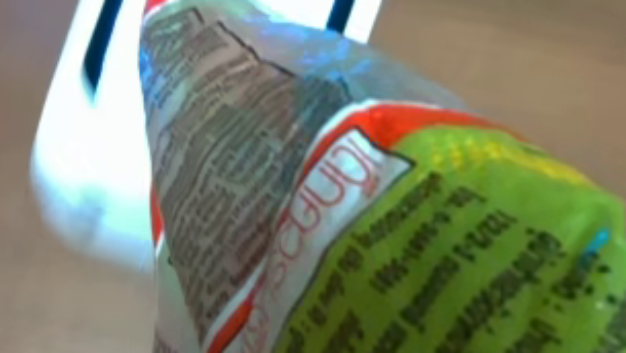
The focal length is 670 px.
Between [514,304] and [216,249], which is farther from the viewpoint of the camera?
[216,249]

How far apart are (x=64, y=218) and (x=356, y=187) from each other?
8.56 inches

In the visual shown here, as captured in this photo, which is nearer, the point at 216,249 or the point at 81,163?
the point at 216,249

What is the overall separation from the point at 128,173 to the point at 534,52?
0.190m

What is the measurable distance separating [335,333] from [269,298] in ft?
0.035

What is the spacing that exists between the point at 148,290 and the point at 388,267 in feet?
0.679

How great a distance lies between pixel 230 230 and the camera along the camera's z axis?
0.079m

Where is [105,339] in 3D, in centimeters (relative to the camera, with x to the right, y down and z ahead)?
(-7.6, 6.0, 24.6)

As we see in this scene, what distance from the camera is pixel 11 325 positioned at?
0.805 ft

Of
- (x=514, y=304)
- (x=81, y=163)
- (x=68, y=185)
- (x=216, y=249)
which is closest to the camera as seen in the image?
(x=514, y=304)

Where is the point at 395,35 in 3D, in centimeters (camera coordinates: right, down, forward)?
(3.7, -6.2, 30.3)

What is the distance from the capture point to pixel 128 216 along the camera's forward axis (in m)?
0.262

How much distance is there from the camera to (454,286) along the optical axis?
0.056 m

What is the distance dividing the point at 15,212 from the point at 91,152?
0.062m

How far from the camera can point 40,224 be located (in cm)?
26.0

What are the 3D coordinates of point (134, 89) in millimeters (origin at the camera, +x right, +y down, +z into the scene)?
(-54, -26, 212)

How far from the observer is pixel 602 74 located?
1.003 ft

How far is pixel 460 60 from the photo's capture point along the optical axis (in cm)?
30.2

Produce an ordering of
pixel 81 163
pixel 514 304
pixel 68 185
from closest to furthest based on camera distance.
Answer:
1. pixel 514 304
2. pixel 81 163
3. pixel 68 185

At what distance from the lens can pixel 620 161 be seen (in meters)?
0.290

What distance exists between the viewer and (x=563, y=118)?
0.296 metres
